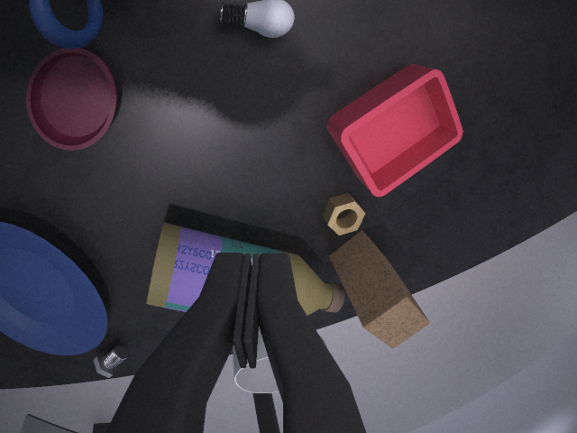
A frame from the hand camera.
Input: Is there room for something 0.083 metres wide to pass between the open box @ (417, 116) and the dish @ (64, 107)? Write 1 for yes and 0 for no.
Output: 1
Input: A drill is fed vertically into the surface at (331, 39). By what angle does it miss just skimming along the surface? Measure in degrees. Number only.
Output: 90
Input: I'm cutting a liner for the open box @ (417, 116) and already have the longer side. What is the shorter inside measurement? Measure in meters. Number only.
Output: 0.060
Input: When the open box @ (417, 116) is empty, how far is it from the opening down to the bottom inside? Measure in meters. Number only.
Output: 0.028
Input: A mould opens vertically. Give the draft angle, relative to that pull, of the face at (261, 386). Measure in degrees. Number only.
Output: 1
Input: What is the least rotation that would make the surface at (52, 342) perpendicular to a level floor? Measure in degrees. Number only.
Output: 66
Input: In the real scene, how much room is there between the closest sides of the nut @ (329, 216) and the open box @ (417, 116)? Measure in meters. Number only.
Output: 0.017
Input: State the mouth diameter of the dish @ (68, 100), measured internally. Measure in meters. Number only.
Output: 0.071
